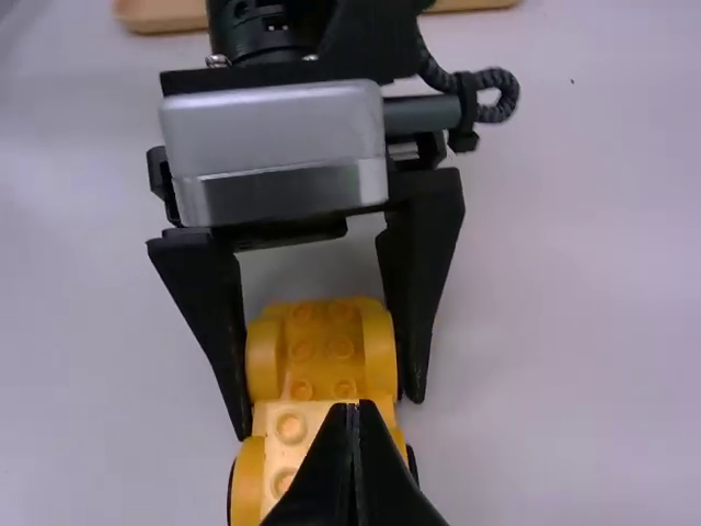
> How do point (564, 86) and point (39, 328) compare, which is closer to the camera?
point (39, 328)
> Between point (635, 229) and point (386, 206), which is at greater depth?
point (635, 229)
> So how far away from us is point (595, 53) in this picture? In millimetres, please.
344
> Now determine: point (14, 195) or point (435, 141), which is farther from the camera?
point (14, 195)
> Estimate the distance that separates point (635, 229) and point (39, 328). In millimetres, please.
311
> Distance between point (435, 141) and point (14, 195) please
In millimetres, please.
264
